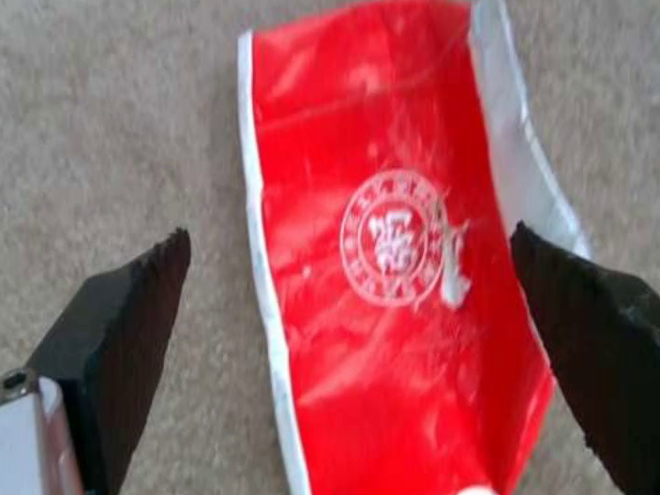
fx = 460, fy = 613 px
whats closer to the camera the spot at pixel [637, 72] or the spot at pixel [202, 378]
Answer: the spot at pixel [202, 378]
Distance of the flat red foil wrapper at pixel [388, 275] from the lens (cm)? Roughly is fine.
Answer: 16cm
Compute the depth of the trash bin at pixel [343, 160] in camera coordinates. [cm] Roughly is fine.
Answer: can't see any trash bin
